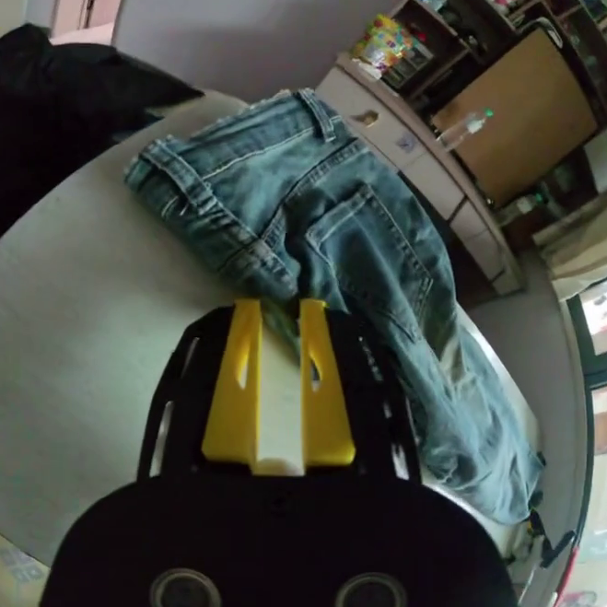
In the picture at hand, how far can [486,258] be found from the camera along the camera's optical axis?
3.237 ft

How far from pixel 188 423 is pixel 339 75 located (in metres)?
0.931

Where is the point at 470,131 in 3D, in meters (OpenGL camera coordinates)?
(0.617, 0.622, -0.697)

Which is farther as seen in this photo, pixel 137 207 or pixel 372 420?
pixel 137 207

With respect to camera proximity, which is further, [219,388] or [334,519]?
[219,388]

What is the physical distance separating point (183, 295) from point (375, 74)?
1.020 m

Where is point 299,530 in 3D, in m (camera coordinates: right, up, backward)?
(0.000, -0.046, -0.040)

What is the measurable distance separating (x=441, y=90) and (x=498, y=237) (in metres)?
0.663

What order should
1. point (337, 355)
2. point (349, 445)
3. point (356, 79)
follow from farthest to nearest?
point (356, 79)
point (337, 355)
point (349, 445)

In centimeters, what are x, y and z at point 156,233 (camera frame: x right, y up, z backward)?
(-9.0, 4.3, -13.8)

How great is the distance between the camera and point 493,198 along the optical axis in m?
0.922

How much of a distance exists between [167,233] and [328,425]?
14.2 cm

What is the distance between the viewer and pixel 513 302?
107.5 centimetres

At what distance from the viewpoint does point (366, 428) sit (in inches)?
2.66

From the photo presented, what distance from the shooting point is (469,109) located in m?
0.683

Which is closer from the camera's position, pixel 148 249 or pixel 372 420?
pixel 372 420

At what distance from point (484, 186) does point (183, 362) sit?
1283 millimetres

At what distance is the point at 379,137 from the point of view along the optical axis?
0.752 meters

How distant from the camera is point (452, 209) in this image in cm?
87.5

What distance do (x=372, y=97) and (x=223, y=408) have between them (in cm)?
92.2

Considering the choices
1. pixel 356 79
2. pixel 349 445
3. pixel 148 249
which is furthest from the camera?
pixel 356 79

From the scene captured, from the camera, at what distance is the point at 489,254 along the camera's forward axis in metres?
0.967

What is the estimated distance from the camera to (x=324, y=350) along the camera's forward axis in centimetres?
9.4
